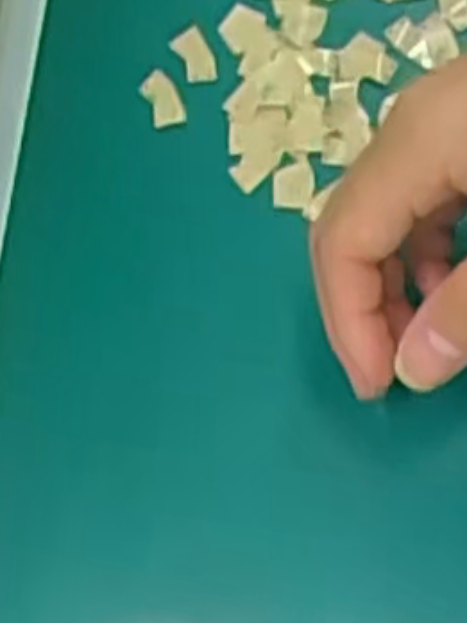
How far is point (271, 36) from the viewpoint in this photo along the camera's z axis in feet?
1.413

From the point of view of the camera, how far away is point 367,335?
337mm

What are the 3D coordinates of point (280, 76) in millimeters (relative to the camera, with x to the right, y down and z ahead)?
(17, -83, 427)

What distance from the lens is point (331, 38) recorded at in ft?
1.409

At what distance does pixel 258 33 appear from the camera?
43.1 centimetres

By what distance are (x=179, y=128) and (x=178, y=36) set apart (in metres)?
0.034

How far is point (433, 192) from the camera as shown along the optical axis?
0.309m

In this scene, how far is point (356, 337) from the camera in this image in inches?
13.24

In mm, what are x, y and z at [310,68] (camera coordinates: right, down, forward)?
(28, -86, 427)

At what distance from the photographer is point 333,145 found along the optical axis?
16.50 inches

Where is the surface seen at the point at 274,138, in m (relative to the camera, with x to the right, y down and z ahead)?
(0.015, -0.060, 0.421)

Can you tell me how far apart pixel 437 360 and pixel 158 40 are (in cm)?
18.0

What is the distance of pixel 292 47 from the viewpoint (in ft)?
1.411

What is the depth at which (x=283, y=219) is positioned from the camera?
41.8 cm
